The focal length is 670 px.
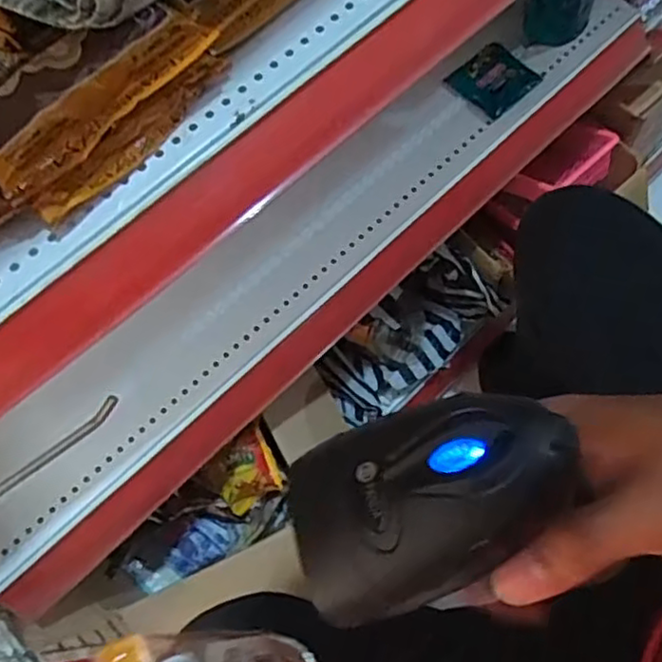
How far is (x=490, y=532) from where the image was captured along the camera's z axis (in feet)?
0.642

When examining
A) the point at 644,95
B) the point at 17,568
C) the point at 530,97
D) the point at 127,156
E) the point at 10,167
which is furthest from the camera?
the point at 644,95

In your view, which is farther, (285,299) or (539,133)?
(539,133)

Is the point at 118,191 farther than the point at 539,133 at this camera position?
No

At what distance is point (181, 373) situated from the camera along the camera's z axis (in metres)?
0.654

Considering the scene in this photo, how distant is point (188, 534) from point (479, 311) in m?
0.497

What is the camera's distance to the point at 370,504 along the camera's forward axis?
8.15 inches

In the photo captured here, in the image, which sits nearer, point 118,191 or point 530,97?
point 118,191

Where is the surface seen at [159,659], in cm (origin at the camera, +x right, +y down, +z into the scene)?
(-5.9, 11.8, 24.5)

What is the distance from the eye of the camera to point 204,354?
2.162ft

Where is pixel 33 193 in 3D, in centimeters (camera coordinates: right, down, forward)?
(-14.7, -6.9, 37.4)

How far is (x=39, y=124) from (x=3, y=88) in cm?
2.3

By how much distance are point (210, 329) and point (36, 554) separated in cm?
24.9

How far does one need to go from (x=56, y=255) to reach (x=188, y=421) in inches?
11.14

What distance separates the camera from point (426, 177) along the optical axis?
0.697 meters

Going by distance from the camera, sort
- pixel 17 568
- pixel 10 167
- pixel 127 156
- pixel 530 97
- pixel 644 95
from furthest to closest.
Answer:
1. pixel 644 95
2. pixel 530 97
3. pixel 17 568
4. pixel 127 156
5. pixel 10 167

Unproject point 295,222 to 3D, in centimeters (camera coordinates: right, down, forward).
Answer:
(-2.9, -10.8, 70.7)

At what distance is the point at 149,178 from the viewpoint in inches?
16.10

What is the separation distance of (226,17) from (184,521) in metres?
0.613

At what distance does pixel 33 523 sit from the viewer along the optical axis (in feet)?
2.052

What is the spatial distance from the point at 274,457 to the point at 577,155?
587 millimetres

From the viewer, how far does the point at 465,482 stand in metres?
0.200

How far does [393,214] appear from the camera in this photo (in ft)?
2.260
